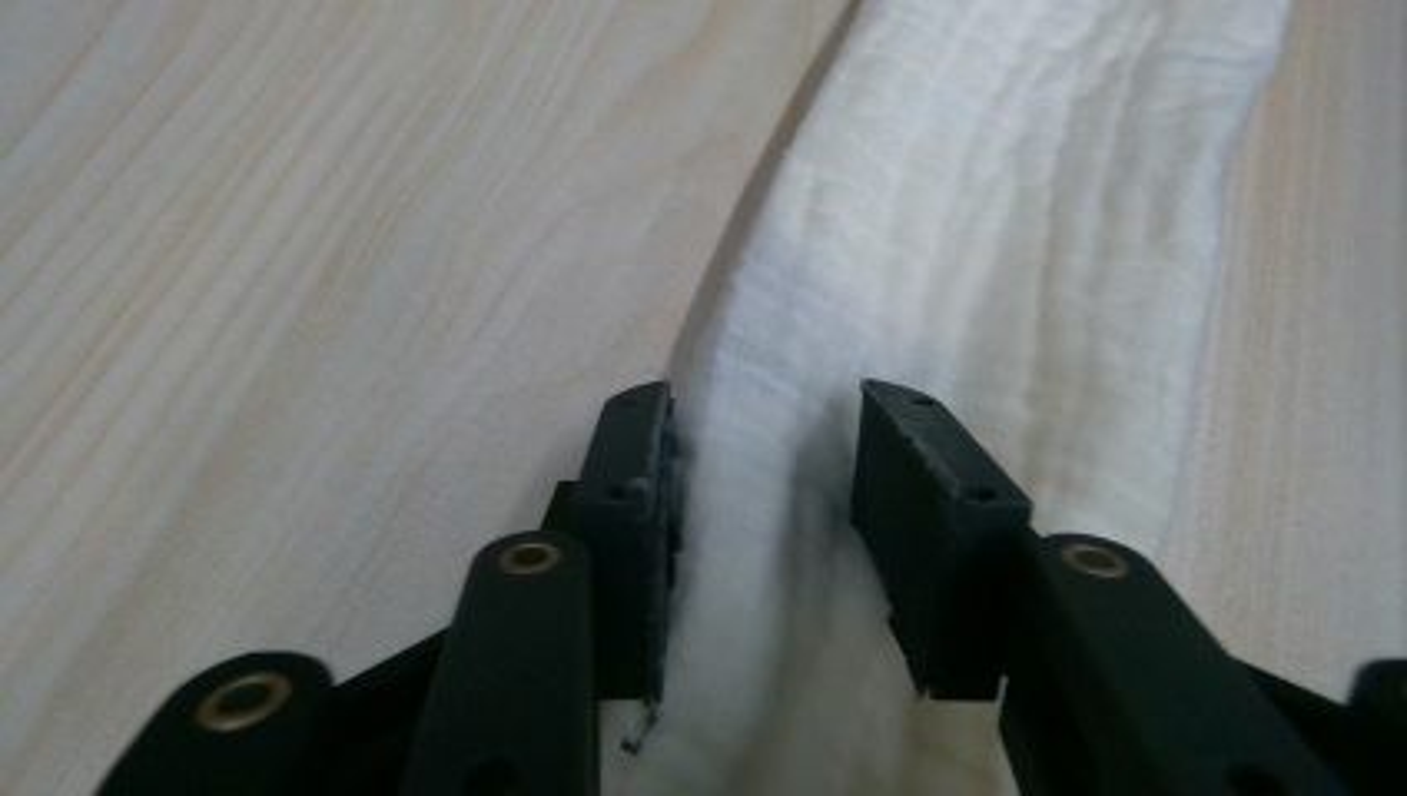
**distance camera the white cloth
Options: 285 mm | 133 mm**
133 mm

